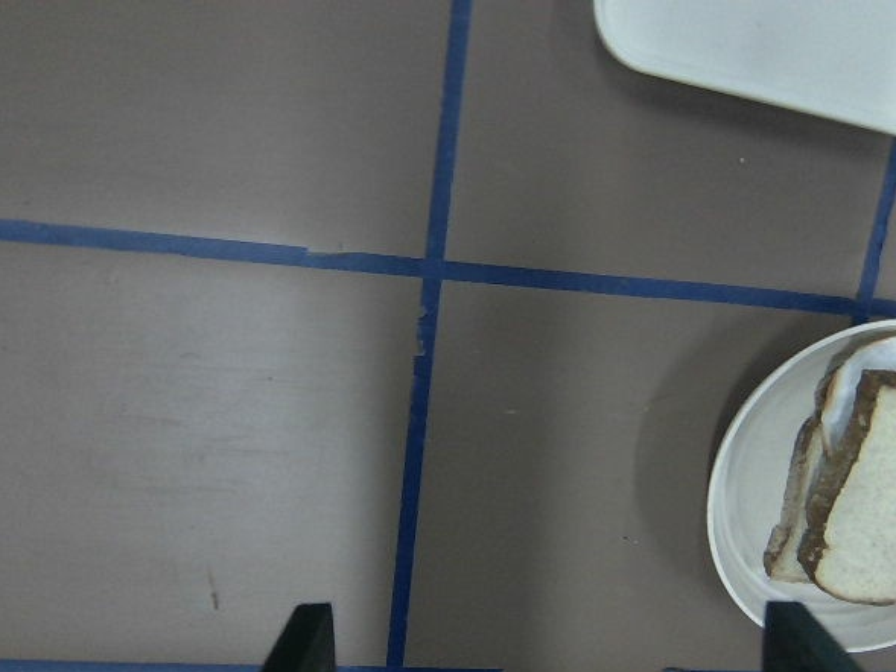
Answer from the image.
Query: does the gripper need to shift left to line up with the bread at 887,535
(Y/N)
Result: N.
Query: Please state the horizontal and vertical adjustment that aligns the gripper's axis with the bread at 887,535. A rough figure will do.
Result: Right: 204 mm and down: 59 mm.
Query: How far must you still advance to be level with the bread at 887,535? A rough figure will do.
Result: 220 mm.
